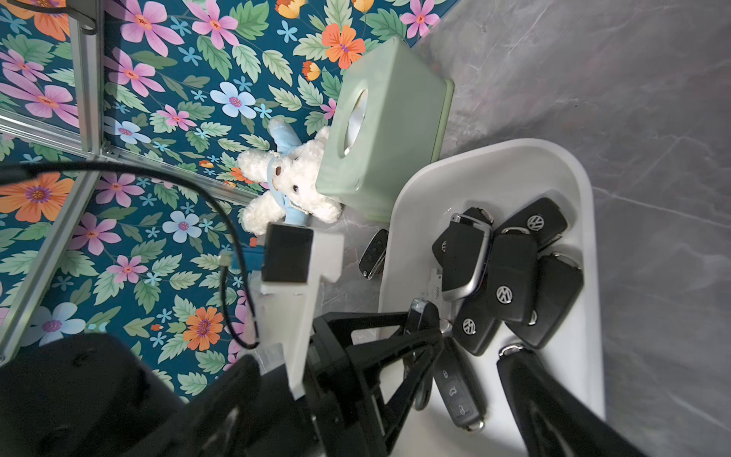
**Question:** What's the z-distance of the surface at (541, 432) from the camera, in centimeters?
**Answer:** 7.9 cm

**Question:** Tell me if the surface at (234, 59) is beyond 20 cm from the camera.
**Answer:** yes

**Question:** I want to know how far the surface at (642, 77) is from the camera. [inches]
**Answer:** 7.6 in

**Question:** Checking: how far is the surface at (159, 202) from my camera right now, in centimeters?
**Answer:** 68.6 cm

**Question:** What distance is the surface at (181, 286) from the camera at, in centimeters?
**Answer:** 67.6 cm

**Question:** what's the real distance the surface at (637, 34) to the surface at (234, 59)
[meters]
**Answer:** 0.539 m

